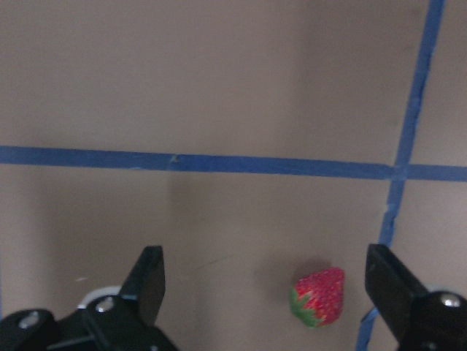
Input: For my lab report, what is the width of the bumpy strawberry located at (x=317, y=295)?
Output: about 3.5 centimetres
